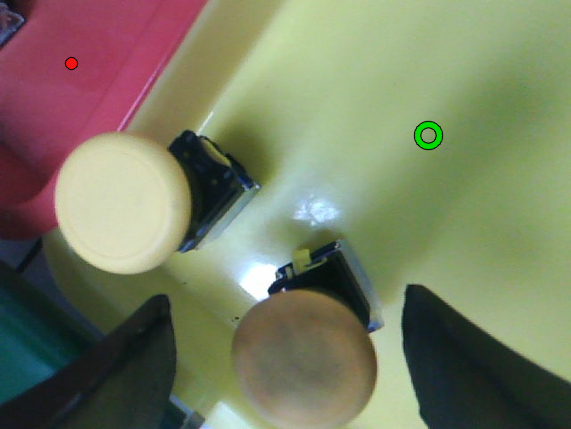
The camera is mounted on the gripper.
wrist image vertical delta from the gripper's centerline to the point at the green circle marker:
up by 3.5 centimetres
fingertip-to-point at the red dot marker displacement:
left by 10.0 centimetres, up by 6.0 centimetres and forward by 11.2 centimetres
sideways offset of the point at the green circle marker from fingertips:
right by 5.4 centimetres
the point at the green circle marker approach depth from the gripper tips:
7.6 centimetres
